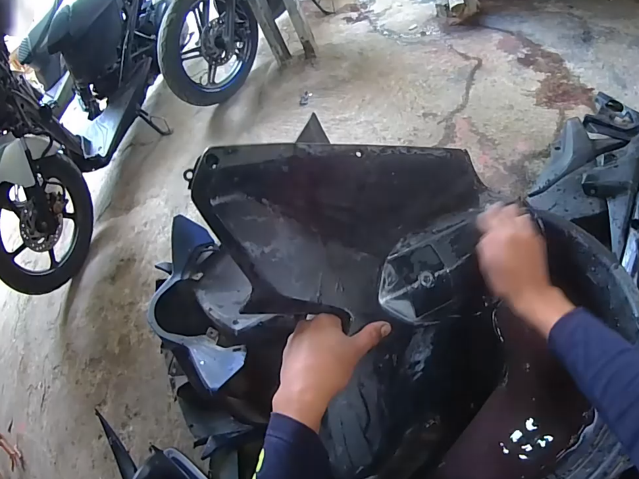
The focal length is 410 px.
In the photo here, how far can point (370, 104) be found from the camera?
46.37 inches

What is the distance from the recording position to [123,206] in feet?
4.683

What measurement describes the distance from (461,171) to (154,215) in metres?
1.053

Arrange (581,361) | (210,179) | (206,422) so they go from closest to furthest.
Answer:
(581,361), (210,179), (206,422)

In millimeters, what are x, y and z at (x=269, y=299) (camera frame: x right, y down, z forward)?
(-54, 62, 422)

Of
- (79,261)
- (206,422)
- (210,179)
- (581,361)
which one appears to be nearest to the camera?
(581,361)

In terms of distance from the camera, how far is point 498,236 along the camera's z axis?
1.516ft

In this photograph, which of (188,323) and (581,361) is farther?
(188,323)

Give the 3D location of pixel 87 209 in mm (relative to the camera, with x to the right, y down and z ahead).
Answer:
(-881, -101, 1332)

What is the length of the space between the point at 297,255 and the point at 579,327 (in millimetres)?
310

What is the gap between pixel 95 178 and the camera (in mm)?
1655

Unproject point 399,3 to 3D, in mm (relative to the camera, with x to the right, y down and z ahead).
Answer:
(296, -1054, 1565)

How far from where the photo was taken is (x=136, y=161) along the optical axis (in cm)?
158.2

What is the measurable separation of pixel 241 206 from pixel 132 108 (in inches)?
54.21

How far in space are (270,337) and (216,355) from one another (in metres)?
0.090

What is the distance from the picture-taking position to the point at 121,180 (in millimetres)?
1562

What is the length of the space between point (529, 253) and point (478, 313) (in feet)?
0.503

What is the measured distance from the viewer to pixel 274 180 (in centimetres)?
45.1

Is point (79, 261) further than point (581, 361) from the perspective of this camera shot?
Yes

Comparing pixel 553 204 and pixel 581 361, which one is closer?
pixel 581 361

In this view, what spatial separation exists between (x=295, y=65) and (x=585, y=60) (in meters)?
0.995

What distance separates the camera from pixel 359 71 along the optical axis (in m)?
1.292

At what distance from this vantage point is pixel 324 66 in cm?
132.6
